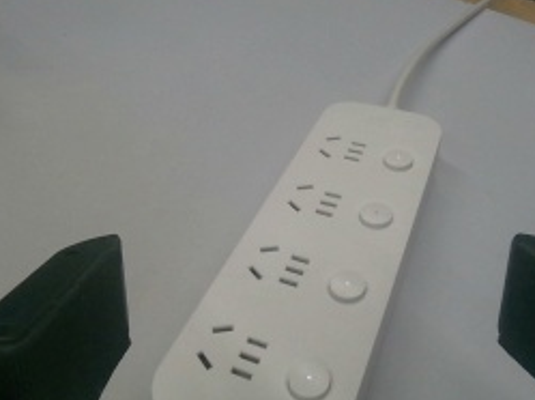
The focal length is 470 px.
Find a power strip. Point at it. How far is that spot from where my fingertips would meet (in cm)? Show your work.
Where the fingertips would meet: pixel (300, 255), depth ~ 11.2 cm
Power strip: pixel (258, 379), depth ~ 15.8 cm
Ahead = object depth - fingertip depth = 15.8 - 11.2 = 4.6 cm
Right of the fingertips ~ -1.0 cm
Down from the fingertips ~ 4.5 cm
Distance = sqrt(ahead**2 + right**2 + down**2) = sqrt(4.6**2 + (-1.0)**2 + 4.5**2) = 6.5 cm
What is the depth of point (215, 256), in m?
0.238
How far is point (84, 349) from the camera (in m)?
0.076
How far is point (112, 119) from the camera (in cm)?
32.9
